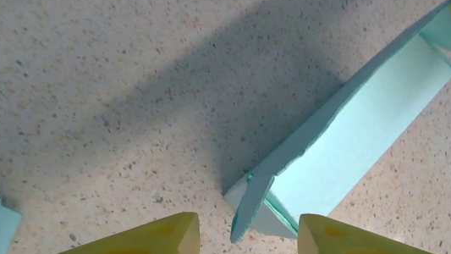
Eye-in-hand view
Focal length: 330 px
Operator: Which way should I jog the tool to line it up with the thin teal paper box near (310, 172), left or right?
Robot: Going by the photo, right.
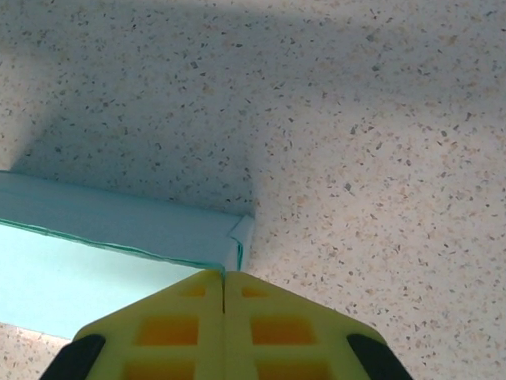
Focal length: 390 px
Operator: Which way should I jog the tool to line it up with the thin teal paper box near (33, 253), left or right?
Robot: Going by the photo, left.
